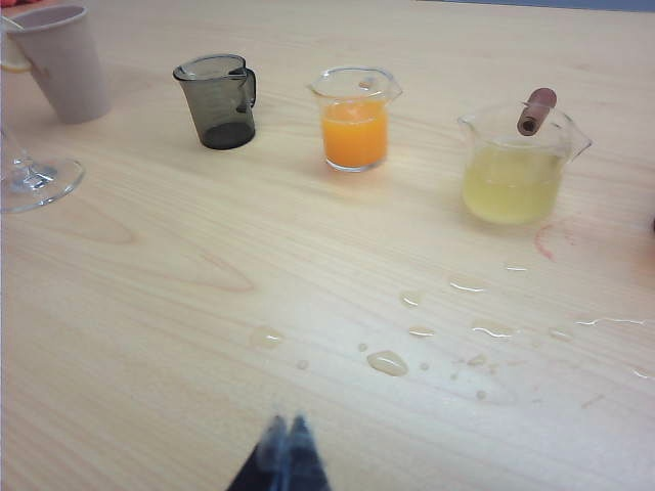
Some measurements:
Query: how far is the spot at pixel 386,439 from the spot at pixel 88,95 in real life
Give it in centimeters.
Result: About 43.0 cm.
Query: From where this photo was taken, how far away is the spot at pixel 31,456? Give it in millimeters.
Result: 207 mm, roughly.
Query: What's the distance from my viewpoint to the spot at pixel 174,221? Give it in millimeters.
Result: Depth: 329 mm.
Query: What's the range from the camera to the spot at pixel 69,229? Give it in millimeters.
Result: Depth: 333 mm.
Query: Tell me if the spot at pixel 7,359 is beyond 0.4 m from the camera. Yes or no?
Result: no
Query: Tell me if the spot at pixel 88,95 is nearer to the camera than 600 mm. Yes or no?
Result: yes
